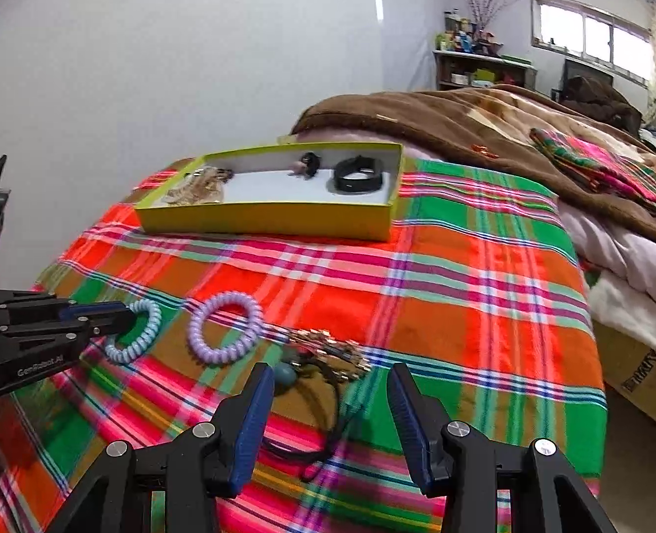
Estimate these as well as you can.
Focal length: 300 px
(1) What depth does the camera see the surface at (333, 294) at?
Solution: About 0.197 m from the camera.
(2) Looking at this photo, what's the depth of the surface at (270, 212)?
Solution: I'd say 0.245 m.
(3) I want to know how far the surface at (300, 371) is from the camera.
Solution: 0.156 m from the camera.
(4) Of the two, the surface at (538, 277) and the surface at (159, 162), which one is farther back?
Solution: The surface at (159, 162) lies farther out.
(5) depth of the surface at (103, 126)
Solution: It's roughly 0.694 m from the lens.
(6) More than 0.05 m between the camera and the surface at (325, 531)?
Solution: Yep.
